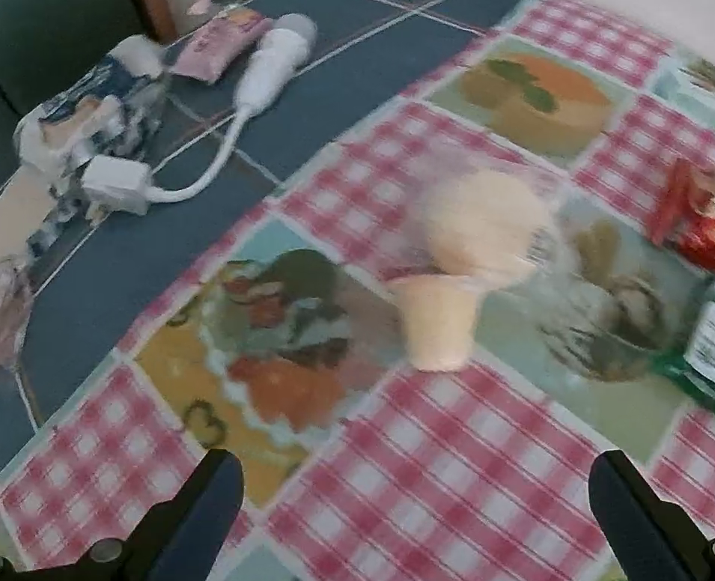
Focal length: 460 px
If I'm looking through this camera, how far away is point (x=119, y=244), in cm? approx. 27.9 cm
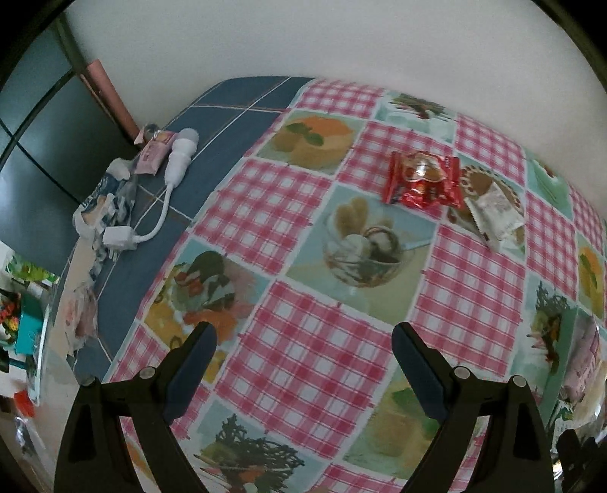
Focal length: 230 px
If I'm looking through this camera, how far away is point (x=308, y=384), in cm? approx. 17.0 cm
